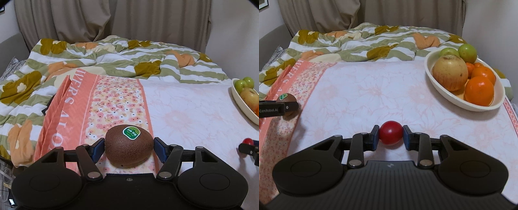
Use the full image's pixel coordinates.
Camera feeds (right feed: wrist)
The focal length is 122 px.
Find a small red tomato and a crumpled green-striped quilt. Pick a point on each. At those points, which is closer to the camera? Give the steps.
Small red tomato: at (390, 134), depth ~ 12.9 cm
Crumpled green-striped quilt: at (356, 43), depth ~ 76.2 cm
Compare the depths: 12.9 < 76.2
Closer: small red tomato
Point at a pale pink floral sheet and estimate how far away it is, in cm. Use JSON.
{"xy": [372, 96], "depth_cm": 22.4}
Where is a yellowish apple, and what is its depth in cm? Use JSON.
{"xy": [450, 74], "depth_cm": 18.2}
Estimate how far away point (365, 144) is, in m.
0.095
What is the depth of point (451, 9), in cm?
93.7
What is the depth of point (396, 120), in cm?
18.9
